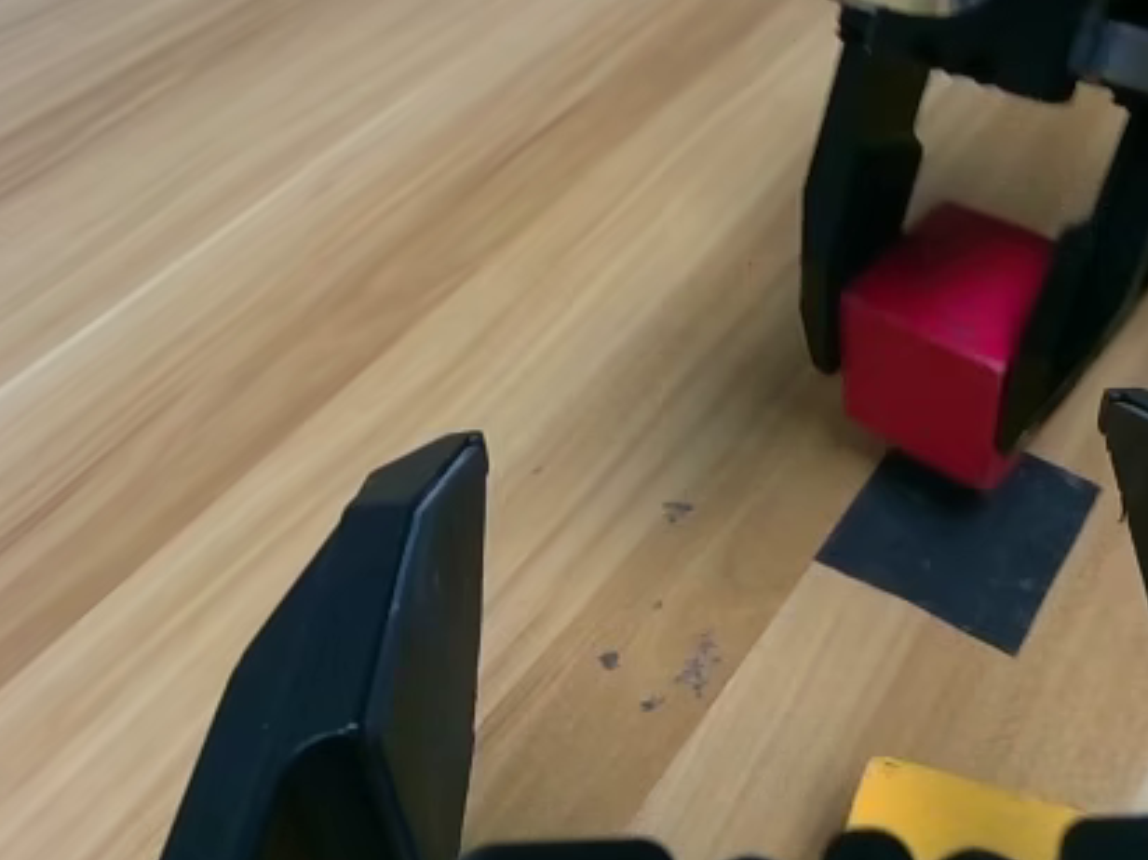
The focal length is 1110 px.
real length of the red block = 2 inches
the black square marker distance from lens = 10 inches
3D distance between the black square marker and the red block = 2 inches
